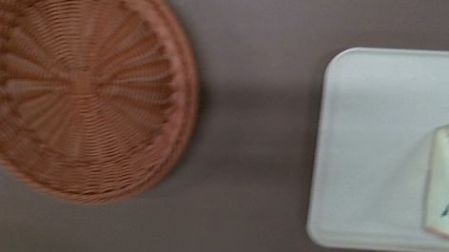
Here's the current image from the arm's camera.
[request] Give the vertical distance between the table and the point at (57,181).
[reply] It's 4 centimeters up.
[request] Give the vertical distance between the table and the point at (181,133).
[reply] It's 5 centimeters up.
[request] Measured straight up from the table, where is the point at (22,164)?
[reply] Its height is 4 centimeters.
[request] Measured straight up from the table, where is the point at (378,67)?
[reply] It's 0 centimeters up.
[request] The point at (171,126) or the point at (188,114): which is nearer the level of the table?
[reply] The point at (171,126) is lower.
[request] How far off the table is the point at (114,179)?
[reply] Its height is 3 centimeters.
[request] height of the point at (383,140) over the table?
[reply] It's 0 centimeters up.
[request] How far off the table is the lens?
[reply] It's 46 centimeters up.
